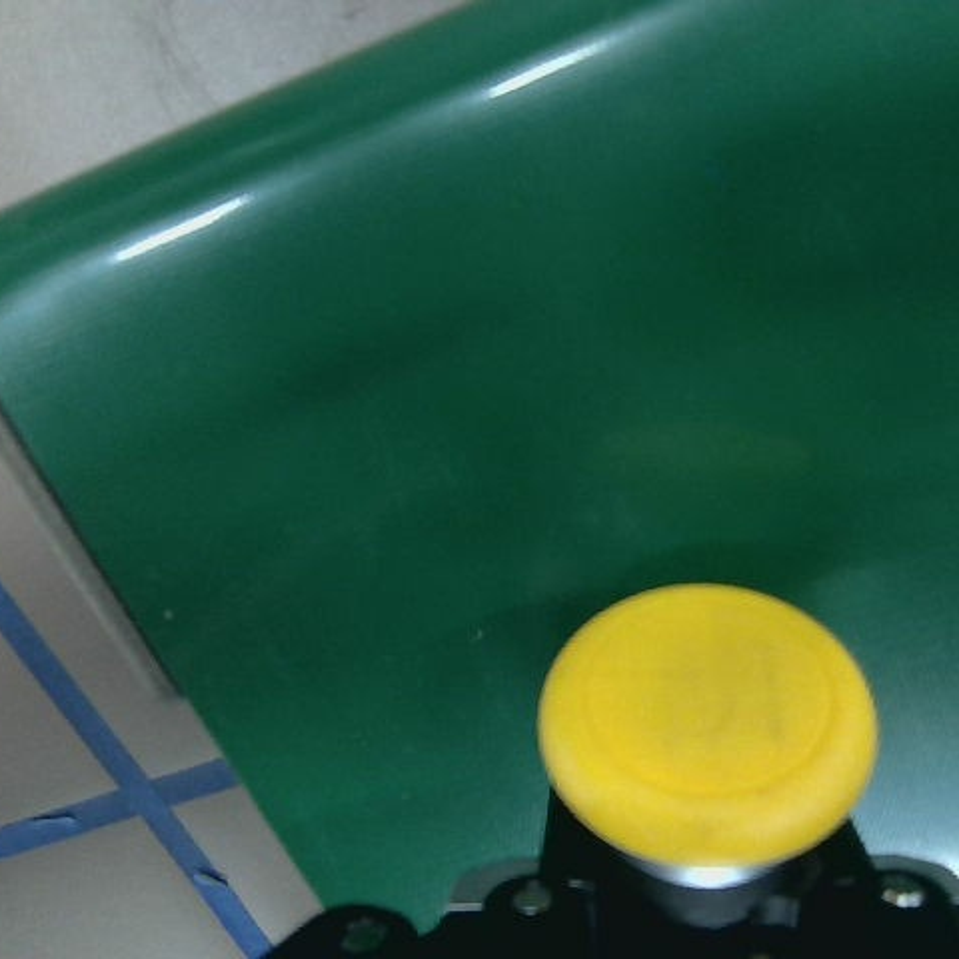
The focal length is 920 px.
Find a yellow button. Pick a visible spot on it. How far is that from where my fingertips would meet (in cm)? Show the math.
Where the fingertips would meet: at (686, 814), depth ≈ 16.0 cm
Yellow button: at (710, 718), depth ≈ 12.5 cm
Ahead = object depth - fingertip depth = 12.5 - 16.0 = -3.5 cm
Right of the fingertips ≈ 0.1 cm
Down from the fingertips ≈ -2.6 cm
Total distance = sqrt(ahead^2 + right^2 + down^2) = sqrt((-3.5)^2 + 0.1^2 + (-2.6)^2) = 4.4 cm
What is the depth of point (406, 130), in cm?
11.8
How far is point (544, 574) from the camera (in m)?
0.143
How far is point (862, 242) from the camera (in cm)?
12.1
